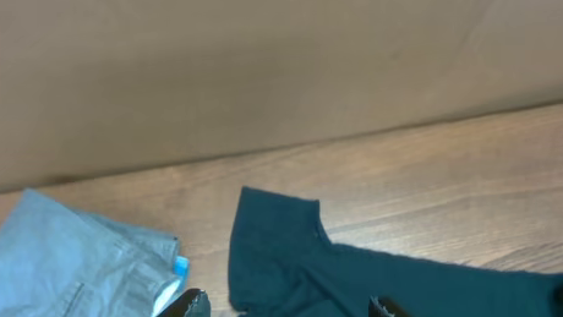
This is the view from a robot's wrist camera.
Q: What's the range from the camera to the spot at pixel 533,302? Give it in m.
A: Roughly 0.56 meters from the viewpoint.
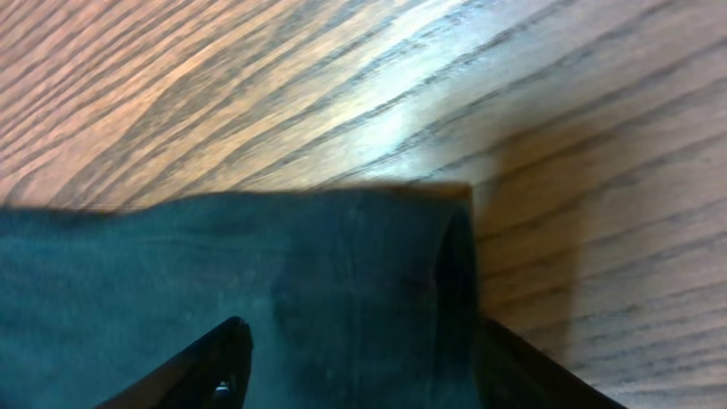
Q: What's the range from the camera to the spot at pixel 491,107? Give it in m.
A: Roughly 0.09 meters from the viewpoint.
